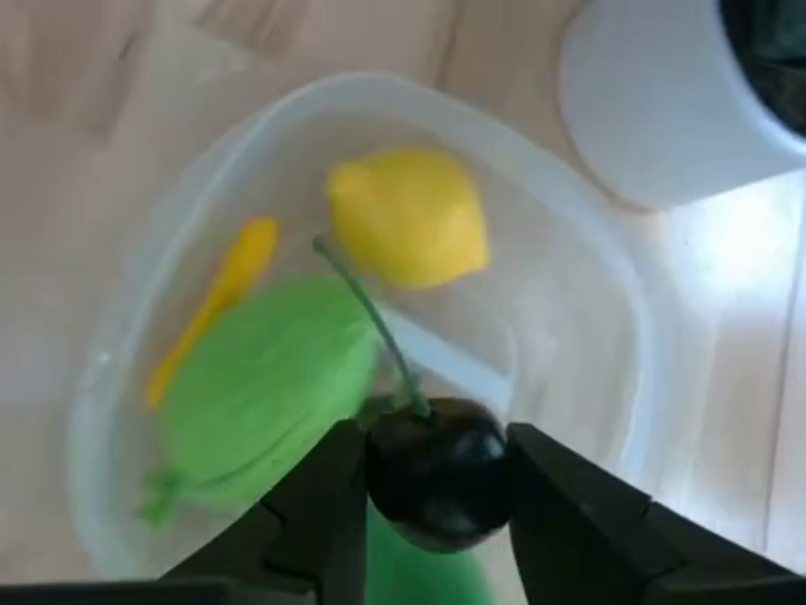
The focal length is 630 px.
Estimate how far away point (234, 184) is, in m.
0.165
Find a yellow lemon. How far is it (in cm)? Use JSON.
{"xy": [404, 215], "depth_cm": 18.0}
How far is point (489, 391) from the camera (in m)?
0.235
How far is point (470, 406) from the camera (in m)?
0.105
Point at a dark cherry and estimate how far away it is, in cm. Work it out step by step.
Pixel: (439, 479)
Opposite edges: (438, 399), (438, 552)
Apparent size = 552 − 399 = 153 px
Physical size ≈ 2.5 cm
Distance from the camera = focal length × physical size ÷ apparent size = 630 × 2.5 ÷ 153 = 10.3 cm
